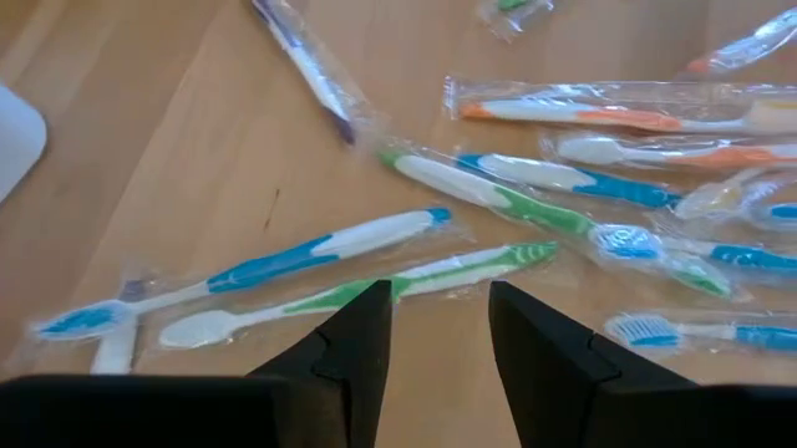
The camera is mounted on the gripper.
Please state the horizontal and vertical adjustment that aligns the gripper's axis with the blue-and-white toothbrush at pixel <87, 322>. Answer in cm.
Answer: Move 14.1 cm left and 3.8 cm down.
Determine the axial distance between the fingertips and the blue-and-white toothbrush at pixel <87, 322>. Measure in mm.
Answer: Estimated 45 mm.
